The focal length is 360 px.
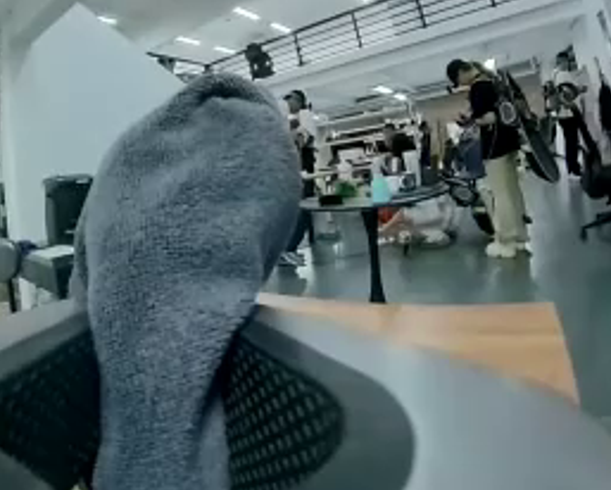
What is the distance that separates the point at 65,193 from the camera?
3120 mm

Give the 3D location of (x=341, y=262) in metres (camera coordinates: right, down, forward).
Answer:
(0.330, 0.167, 3.569)

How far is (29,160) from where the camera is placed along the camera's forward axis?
2839mm

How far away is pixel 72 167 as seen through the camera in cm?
337.7

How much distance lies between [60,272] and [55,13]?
2.113 m

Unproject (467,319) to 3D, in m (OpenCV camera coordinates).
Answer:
(0.480, 0.232, 1.143)

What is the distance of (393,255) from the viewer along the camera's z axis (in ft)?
11.428

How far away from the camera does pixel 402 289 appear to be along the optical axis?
277.0cm

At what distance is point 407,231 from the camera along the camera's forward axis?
351.3 cm

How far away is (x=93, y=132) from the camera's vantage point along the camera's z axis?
142.58 inches

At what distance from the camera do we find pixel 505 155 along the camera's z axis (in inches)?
105.23

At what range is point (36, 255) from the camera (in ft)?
6.642

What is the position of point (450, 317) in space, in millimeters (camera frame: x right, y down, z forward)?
(443, 229, 1182)
